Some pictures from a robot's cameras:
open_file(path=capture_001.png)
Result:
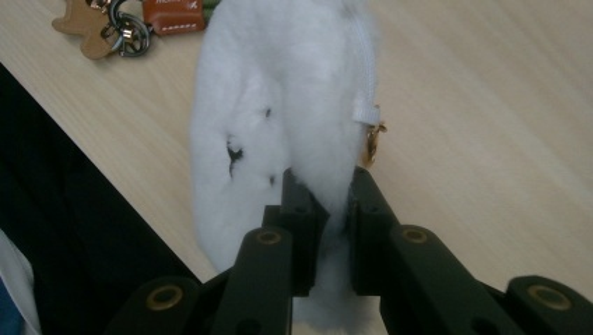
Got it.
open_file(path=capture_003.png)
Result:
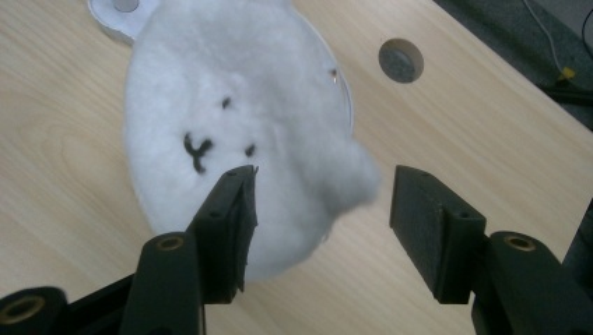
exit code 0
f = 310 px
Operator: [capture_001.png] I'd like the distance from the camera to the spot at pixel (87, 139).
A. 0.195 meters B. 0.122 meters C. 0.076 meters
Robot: A
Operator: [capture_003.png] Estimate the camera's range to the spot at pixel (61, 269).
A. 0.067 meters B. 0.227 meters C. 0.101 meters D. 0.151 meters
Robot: B
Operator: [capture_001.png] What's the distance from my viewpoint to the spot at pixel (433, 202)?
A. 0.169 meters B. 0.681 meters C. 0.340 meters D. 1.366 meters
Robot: A
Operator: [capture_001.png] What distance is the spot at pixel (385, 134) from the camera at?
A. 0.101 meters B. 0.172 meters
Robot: B
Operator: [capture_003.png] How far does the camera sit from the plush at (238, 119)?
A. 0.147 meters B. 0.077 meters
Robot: A
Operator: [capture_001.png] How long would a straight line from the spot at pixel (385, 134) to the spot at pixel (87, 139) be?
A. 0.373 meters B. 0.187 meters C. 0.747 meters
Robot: B
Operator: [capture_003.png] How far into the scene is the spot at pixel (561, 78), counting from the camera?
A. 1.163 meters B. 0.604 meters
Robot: A
